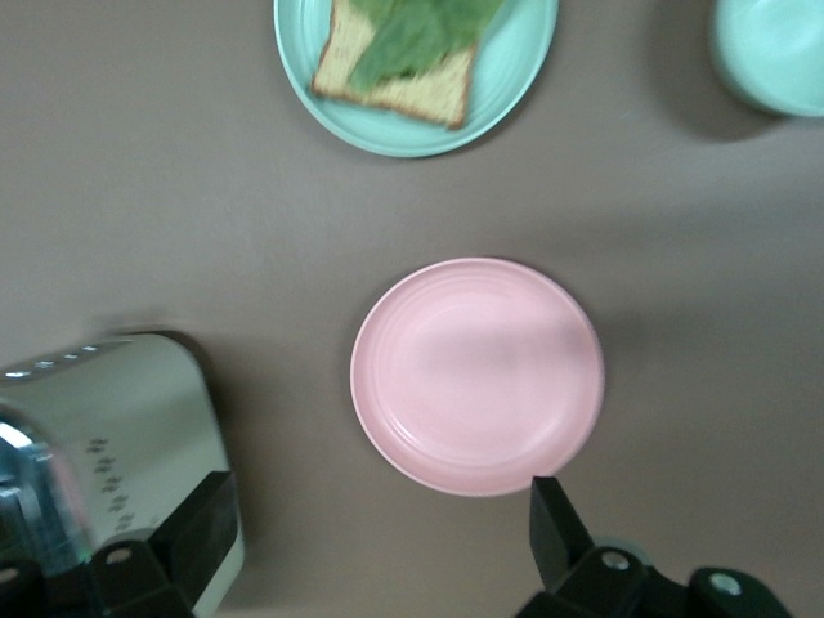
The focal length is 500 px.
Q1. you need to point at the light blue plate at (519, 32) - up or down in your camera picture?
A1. Up.

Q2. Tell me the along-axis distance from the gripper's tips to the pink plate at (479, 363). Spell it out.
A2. Twenty-five centimetres.

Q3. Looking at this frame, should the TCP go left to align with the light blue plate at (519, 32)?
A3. No.

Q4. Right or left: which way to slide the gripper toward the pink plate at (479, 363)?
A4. Right.

